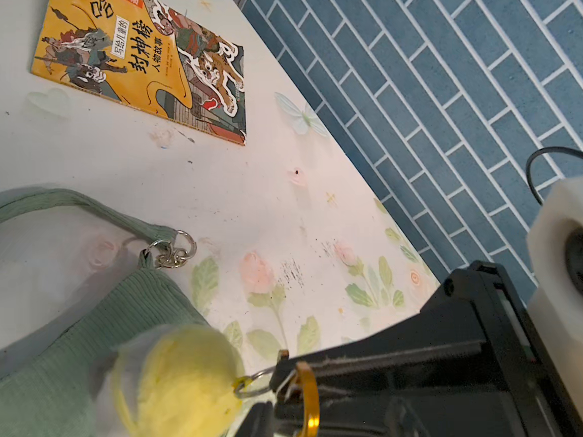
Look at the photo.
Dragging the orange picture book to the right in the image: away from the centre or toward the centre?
Toward the centre

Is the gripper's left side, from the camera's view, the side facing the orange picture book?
Yes

